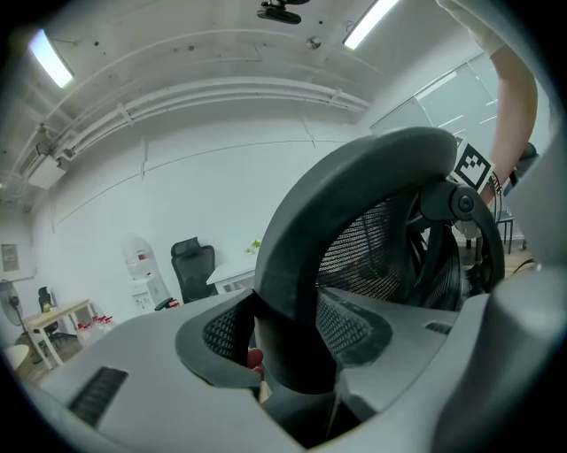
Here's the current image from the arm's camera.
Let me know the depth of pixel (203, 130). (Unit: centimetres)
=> Pixel (203, 130) sits about 163.9 centimetres away.
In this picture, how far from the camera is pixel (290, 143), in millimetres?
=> I'd say 2038 millimetres.
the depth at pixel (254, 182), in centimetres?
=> Maybe 177.0 centimetres.
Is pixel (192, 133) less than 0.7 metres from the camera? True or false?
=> false
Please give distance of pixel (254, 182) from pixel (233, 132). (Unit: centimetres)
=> It's about 93.7 centimetres.
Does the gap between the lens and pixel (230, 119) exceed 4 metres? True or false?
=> false
